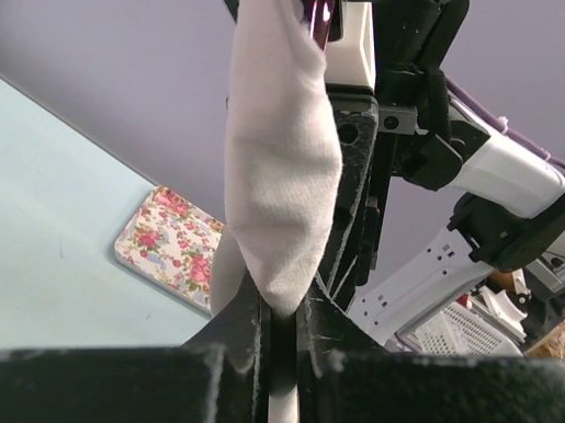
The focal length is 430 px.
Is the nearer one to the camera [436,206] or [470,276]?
[470,276]

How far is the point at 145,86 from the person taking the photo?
77.9cm

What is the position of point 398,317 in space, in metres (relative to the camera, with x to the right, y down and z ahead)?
(0.147, 0.134, 0.537)

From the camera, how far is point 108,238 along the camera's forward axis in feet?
2.048

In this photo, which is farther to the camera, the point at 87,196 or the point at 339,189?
the point at 87,196

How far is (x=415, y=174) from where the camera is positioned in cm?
28.6

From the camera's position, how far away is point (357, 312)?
57.3 cm

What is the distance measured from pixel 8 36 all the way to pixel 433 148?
2.639 feet

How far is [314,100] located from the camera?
0.274 feet

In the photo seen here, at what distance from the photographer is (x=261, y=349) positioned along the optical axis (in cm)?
7.6

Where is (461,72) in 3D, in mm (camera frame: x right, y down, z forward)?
(299, -232, 712)

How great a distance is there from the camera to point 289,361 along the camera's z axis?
10.3cm

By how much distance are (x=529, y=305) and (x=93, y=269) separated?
1.334m

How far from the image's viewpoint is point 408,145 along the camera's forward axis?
0.272 m

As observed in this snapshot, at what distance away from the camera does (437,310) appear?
1.749 feet

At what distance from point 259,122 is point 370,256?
0.469 feet

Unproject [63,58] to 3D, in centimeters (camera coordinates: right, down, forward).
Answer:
(-39.1, -27.3, 77.1)

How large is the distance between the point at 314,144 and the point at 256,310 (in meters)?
0.040

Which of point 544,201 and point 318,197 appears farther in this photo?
point 544,201

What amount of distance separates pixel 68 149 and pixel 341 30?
66.1 cm

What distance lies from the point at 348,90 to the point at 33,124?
68.2cm

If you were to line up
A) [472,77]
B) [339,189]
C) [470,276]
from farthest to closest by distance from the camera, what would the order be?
[472,77], [470,276], [339,189]

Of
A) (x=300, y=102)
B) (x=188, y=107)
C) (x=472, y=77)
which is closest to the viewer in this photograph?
(x=300, y=102)
